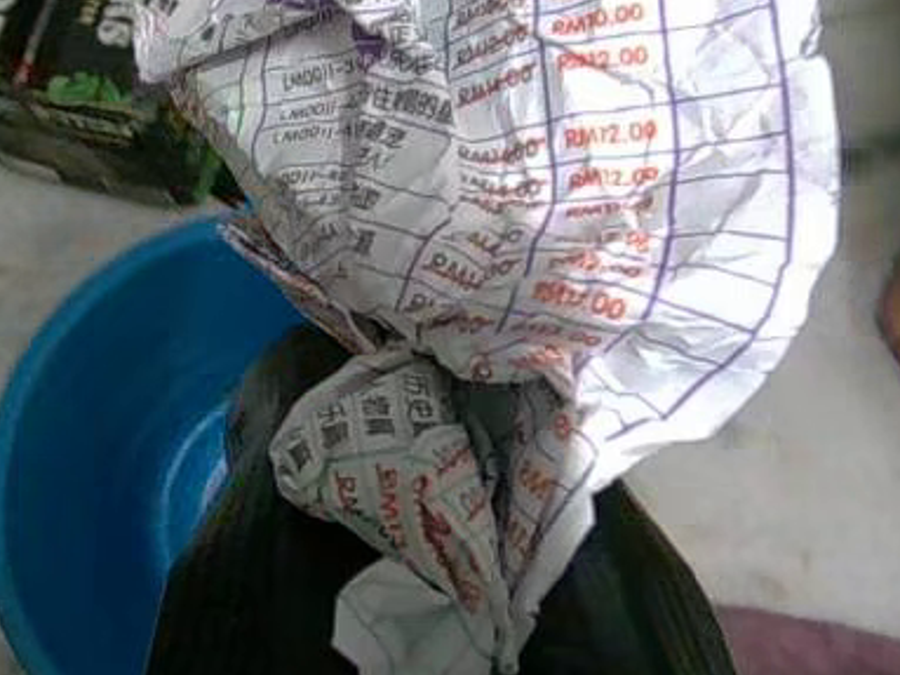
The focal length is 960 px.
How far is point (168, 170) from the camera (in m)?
0.654
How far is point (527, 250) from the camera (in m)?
0.066
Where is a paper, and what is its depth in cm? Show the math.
Pixel: (511, 88)
Endpoints: (305, 307), (833, 131)
Size in pixels = sqrt((833 - 305)**2 + (307 - 131)**2) = 557 px
Physical size ~ 4.3 cm
Depth = focal length * physical size / size in pixels = 960 * 4.3 / 557 = 7.4 cm
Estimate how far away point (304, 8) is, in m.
0.076
